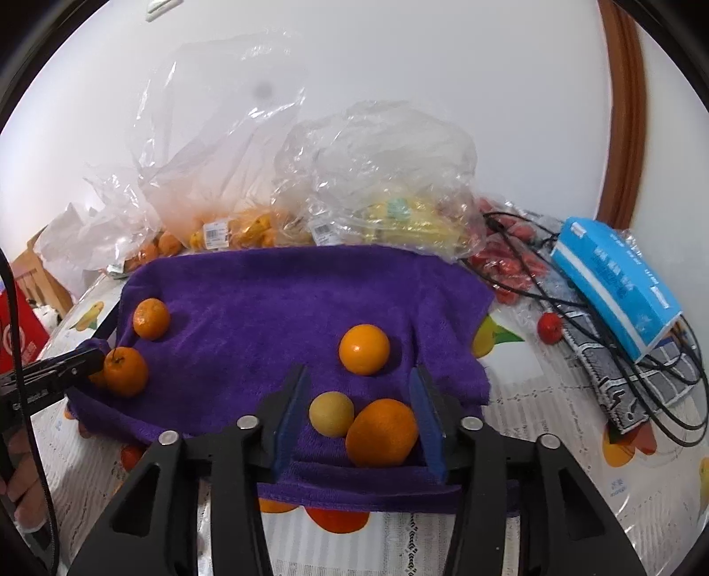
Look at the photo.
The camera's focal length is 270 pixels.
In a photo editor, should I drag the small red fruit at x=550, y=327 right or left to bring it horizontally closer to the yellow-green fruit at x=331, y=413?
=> left
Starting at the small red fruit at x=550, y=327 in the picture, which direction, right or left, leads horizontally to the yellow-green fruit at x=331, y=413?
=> left
